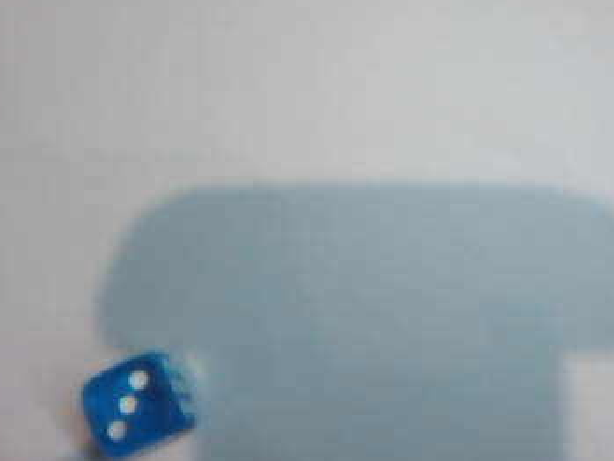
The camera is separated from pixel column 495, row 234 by 124 mm.
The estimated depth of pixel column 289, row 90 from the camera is 133 mm.
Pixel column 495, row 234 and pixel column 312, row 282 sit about 30 mm from each other.
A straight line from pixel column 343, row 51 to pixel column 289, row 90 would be 11 mm long.
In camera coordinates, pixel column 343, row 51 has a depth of 134 mm.
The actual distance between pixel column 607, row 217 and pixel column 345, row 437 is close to 53 mm.
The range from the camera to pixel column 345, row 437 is 119 mm.
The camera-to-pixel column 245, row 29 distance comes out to 137 mm.
